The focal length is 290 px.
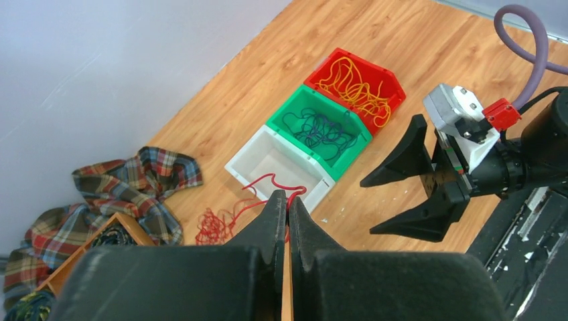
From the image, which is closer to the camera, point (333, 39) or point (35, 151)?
point (35, 151)

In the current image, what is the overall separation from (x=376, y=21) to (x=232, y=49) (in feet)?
1.271

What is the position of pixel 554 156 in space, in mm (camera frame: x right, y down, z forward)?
(233, -6, 251)

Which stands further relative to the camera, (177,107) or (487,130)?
(177,107)

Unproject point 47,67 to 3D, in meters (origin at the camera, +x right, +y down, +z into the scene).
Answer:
(-0.418, -0.167, 0.495)

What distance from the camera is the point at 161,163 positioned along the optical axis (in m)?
0.632

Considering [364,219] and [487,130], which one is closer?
[487,130]

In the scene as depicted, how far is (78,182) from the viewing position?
0.643 metres

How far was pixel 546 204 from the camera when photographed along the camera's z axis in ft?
1.642

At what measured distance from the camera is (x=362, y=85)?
0.633 m

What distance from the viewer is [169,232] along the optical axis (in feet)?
1.952

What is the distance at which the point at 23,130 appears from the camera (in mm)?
520

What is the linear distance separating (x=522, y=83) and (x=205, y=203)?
721 millimetres

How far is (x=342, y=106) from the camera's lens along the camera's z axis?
0.570m

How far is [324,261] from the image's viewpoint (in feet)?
0.116

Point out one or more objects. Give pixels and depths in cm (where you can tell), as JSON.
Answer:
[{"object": "red bin", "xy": [325, 66], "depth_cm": 62.6}, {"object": "white bin", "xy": [249, 148], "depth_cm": 58.3}, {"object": "thin red cable strand", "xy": [272, 178]}, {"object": "green bin", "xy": [285, 110], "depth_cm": 60.6}]

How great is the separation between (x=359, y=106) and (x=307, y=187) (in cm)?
21.0

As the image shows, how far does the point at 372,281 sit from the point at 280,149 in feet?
1.916
